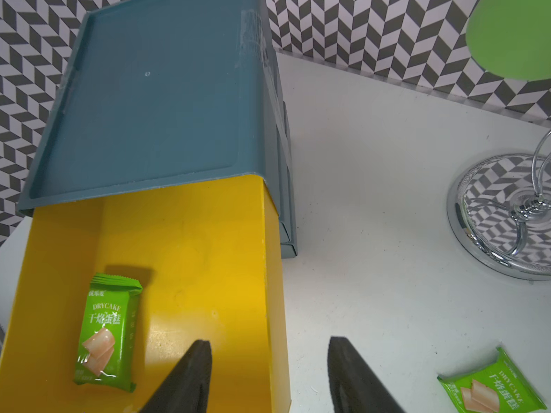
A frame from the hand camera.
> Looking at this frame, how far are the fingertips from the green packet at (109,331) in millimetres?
159
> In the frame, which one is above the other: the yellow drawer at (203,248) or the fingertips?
the yellow drawer at (203,248)
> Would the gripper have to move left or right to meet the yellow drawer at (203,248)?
left
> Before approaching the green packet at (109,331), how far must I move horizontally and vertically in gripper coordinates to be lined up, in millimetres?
115 to the left, then 84 down
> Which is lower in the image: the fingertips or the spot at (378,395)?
the spot at (378,395)
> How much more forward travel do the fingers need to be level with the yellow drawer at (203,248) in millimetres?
107
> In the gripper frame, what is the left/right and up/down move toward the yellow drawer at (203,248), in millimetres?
39 to the left, then 34 down
